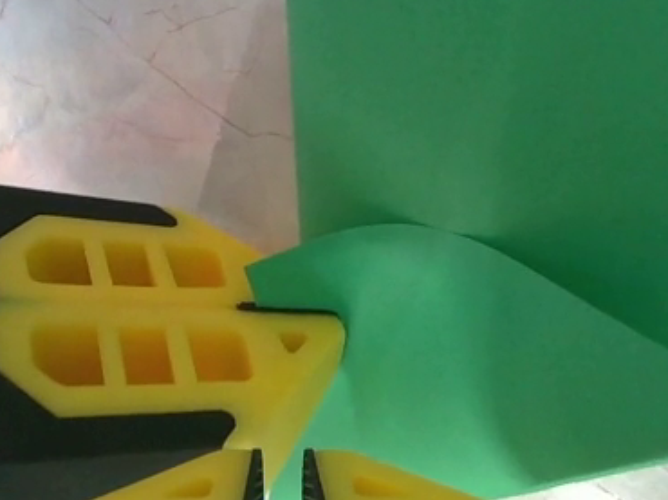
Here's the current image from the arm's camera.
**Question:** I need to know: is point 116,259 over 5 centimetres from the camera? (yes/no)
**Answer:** Yes

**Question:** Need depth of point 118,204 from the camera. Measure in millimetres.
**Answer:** About 126 millimetres

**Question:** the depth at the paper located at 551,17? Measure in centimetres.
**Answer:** About 9.0 centimetres

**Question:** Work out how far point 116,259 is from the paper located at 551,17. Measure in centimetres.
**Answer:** About 7.8 centimetres

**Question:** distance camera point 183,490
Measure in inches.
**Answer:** About 3.1 inches

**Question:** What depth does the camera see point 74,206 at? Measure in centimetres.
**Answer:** About 12.1 centimetres

